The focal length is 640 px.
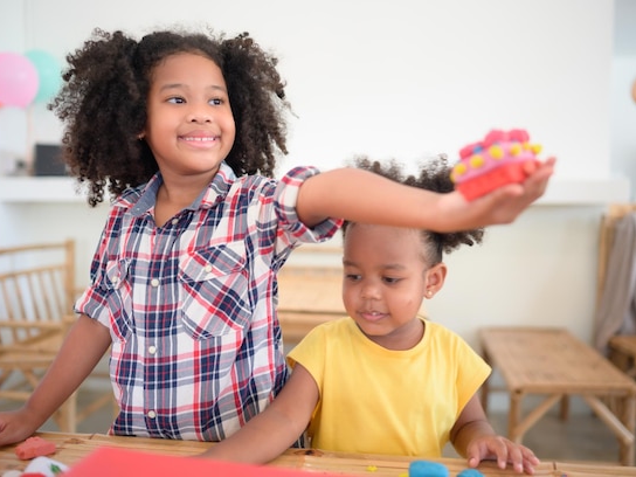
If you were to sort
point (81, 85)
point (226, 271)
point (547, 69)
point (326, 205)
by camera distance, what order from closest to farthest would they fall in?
point (326, 205) < point (226, 271) < point (81, 85) < point (547, 69)

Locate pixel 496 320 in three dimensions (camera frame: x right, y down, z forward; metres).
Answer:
(1.01, 0.47, 3.63)

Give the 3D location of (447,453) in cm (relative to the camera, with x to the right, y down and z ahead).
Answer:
(58, 97, 289)

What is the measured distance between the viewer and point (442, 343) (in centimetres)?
105

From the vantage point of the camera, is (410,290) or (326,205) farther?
(410,290)

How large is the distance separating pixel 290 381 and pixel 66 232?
10.5ft

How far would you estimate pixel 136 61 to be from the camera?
108cm

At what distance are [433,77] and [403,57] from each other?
0.65 feet

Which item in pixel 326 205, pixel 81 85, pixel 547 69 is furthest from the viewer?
pixel 547 69

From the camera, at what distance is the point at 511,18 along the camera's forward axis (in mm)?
3533

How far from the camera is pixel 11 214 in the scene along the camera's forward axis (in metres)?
3.69

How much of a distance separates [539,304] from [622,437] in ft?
4.18

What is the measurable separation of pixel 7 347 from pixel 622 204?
3241 millimetres

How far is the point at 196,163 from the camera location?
37.9 inches

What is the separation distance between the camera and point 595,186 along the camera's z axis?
328 centimetres

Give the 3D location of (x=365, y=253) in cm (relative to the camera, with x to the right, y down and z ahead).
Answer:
(7, 2, 99)

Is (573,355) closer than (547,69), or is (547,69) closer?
(573,355)

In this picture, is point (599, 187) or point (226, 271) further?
point (599, 187)

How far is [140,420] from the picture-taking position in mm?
966

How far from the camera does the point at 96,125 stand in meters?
1.11

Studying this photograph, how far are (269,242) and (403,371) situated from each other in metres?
0.30

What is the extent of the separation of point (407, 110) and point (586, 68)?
0.98m

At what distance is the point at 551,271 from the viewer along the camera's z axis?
3577 millimetres
